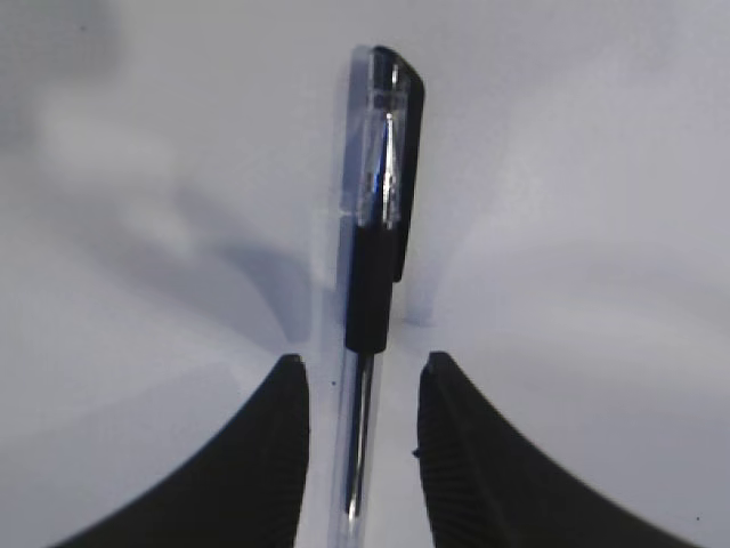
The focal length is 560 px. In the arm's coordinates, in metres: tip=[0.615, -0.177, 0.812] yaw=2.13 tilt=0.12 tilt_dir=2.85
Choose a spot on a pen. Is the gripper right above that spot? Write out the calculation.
Pen: pixel (376, 263)
Going straight down, the gripper lands at: (356, 343)
Gap right in the image: about 0.005 m
Gap up in the image: about 0.019 m
Image right, in the arm's axes = (cos(yaw), sin(yaw)) = (cos(2.13), sin(2.13)) = (-0.531, 0.848)
Image up, in the arm's axes = (-sin(yaw), cos(yaw)) = (-0.848, -0.531)
Move = gap right * image right + gap up * image up = 0.005 * (-0.531, 0.848) + 0.019 * (-0.848, -0.531) = (-0.019, -0.006) m
New position = tip + move = (0.615, -0.177) + (-0.019, -0.006) = (0.596, -0.183) m
Length of the move = sqrt((-0.019)^2 + (-0.006)^2) = 0.01992 m
Lined up (within 0.02 m)? 0.01992 < 0.02, so yes
